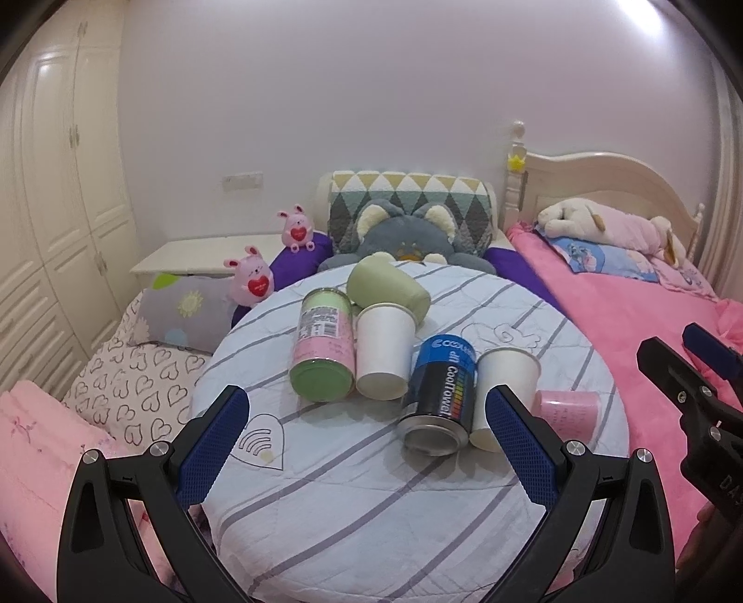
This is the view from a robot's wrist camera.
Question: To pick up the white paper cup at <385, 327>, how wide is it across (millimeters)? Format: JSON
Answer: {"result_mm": 55}

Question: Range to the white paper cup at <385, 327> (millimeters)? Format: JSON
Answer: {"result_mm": 289}

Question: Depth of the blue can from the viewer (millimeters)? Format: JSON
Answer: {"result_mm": 200}

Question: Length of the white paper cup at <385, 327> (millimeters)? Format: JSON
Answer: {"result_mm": 101}

